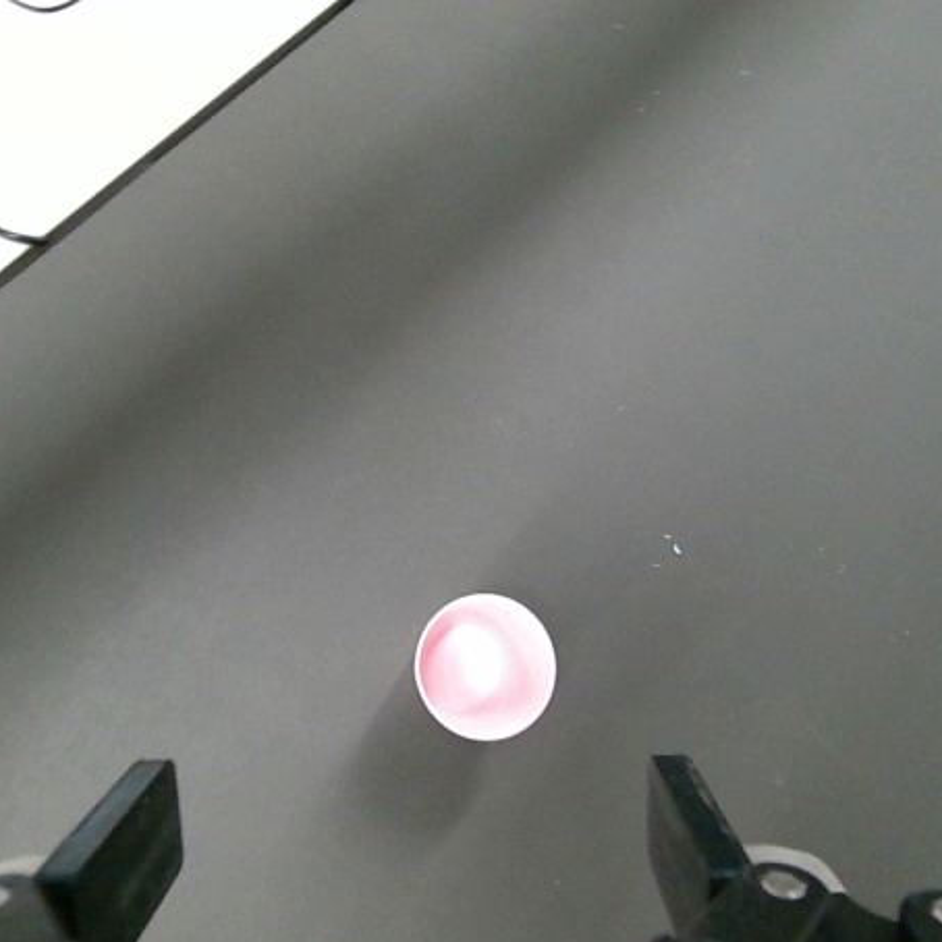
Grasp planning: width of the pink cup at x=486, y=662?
75 mm.
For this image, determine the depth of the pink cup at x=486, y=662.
452 mm.
